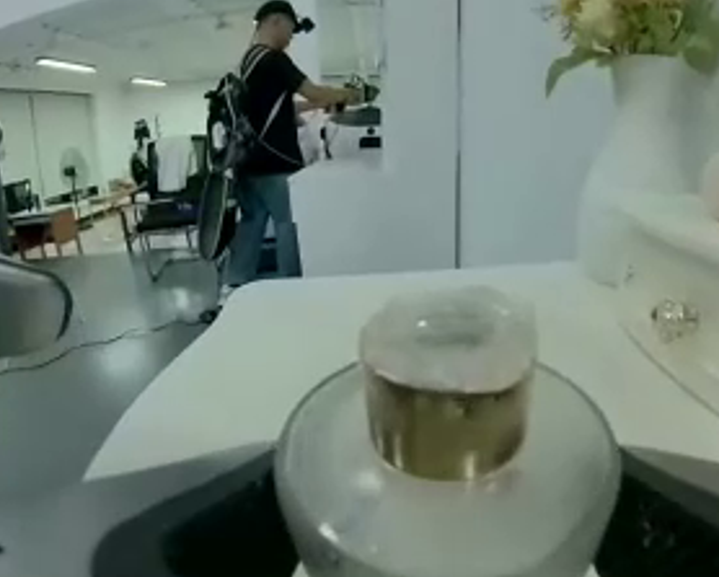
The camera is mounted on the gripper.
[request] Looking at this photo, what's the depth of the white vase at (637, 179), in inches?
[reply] 10.2 in.
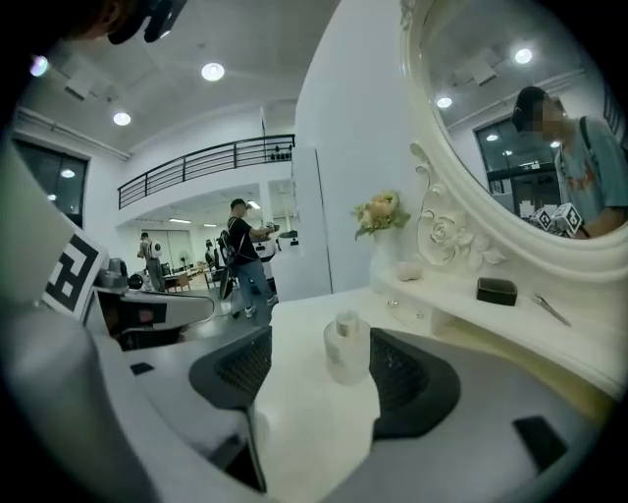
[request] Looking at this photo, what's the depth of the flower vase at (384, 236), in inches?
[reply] 16.8 in.
